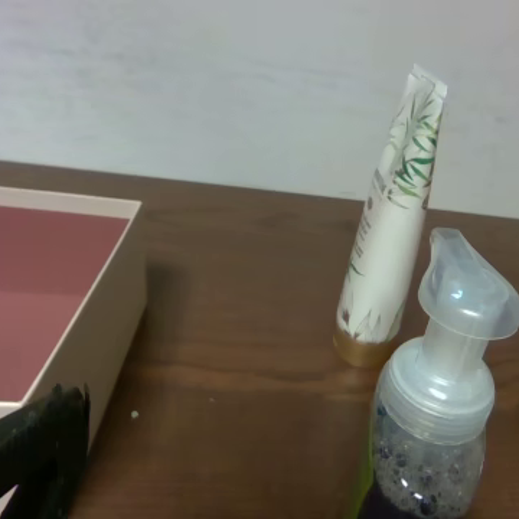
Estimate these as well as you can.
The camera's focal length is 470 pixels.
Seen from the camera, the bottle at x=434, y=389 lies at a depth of 17 centimeters.
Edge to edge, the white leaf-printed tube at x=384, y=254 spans 4 centimeters.
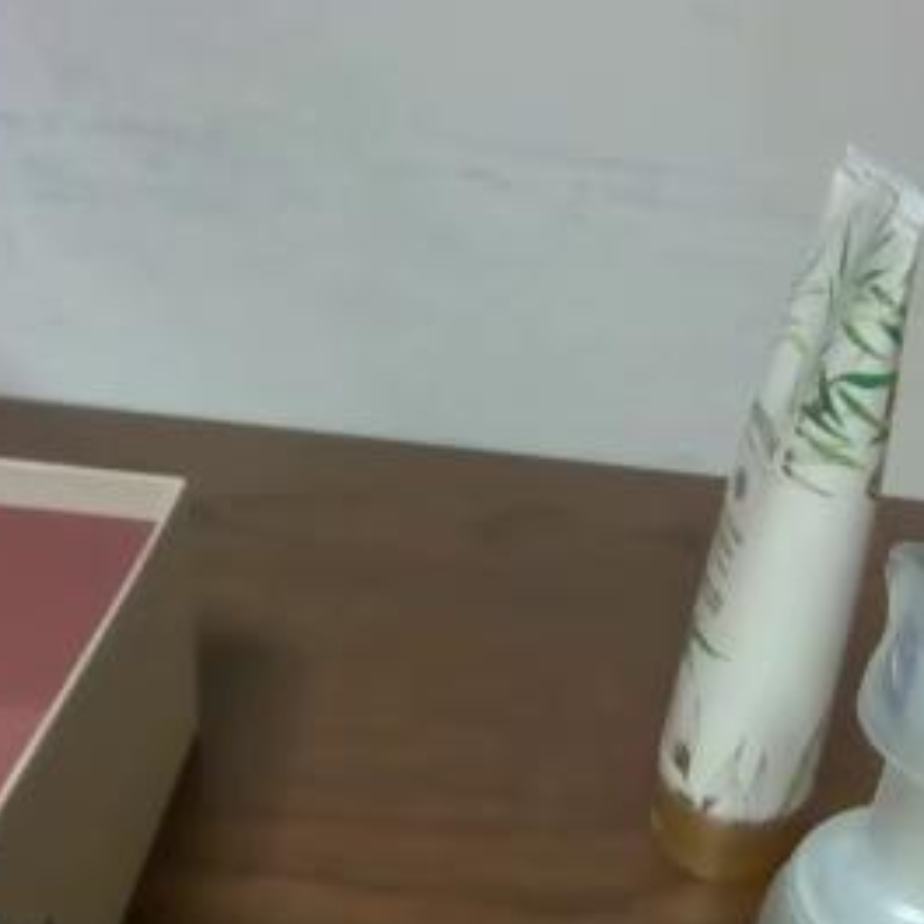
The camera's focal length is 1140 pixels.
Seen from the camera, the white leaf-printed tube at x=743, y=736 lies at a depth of 33 centimeters.
